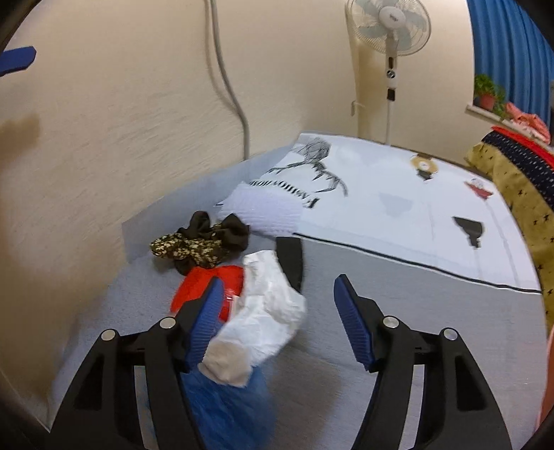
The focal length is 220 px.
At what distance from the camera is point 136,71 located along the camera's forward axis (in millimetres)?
135

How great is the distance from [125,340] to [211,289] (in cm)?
5.0

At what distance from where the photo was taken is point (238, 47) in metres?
0.236

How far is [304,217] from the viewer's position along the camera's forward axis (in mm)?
269

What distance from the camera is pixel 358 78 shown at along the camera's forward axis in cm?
106.1

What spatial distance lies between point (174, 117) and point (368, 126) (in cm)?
139.4

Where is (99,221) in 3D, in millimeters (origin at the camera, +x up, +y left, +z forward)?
(4, 163, 151)

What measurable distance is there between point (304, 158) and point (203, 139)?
23.1 cm

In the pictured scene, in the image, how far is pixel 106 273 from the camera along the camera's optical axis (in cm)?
16.5

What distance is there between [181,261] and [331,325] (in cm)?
14.6

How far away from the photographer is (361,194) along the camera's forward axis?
30.5cm

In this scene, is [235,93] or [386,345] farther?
[235,93]

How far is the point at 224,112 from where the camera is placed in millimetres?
264

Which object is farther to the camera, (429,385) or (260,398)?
(260,398)

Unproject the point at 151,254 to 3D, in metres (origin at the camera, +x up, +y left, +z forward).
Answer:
(-0.032, 0.136, 0.206)

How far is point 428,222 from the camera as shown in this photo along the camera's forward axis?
0.784 ft

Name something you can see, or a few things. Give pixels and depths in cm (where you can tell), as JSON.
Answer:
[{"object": "red plastic bag", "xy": [204, 281]}, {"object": "grey mat", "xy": [322, 326], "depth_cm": 15.5}]

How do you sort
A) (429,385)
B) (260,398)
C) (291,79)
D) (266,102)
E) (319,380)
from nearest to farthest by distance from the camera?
(429,385)
(260,398)
(319,380)
(266,102)
(291,79)
